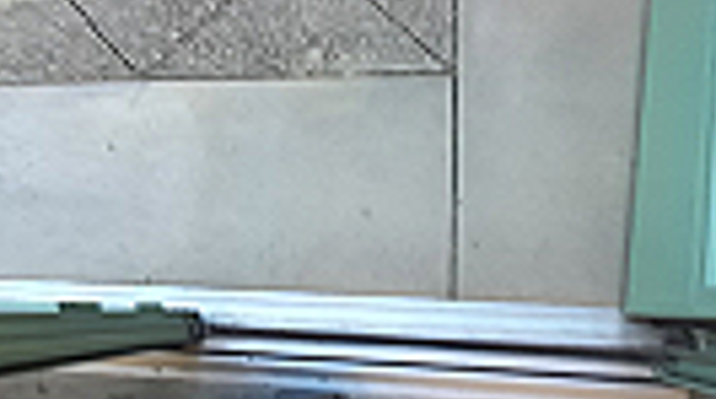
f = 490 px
Q: Find the distance between the point at x=304, y=40 and the camera. Reply in plain English.
A: In this image, the depth of the point at x=304, y=40 is roughly 1180 mm.
Q: How far does the point at x=201, y=256 lie from the point of view of this shot? Reply in plain English.
A: In this image, the depth of the point at x=201, y=256 is roughly 1096 mm.
Q: Determine whether the point at x=401, y=56 is located at a distance greater than 600 mm from the camera. Reply YES or NO.
A: YES.
Q: From where this photo was taken, how far away is the point at x=137, y=385? Reply in plain English.
A: From the lens, the point at x=137, y=385 is about 1048 mm away.
Q: Which sits in front relative to the camera, the point at x=524, y=310 or the point at x=207, y=164? Reply in plain English.
A: Measured from the camera, the closer of the point at x=524, y=310 and the point at x=207, y=164 is the point at x=524, y=310.
Q: What's the camera's distance to the point at x=164, y=234? Reply in plain English.
A: The point at x=164, y=234 appears at a camera distance of 1116 mm.
Q: distance from the point at x=201, y=256 to the point at x=207, y=164? Reply in plain English.
A: The distance of the point at x=201, y=256 from the point at x=207, y=164 is about 214 mm.
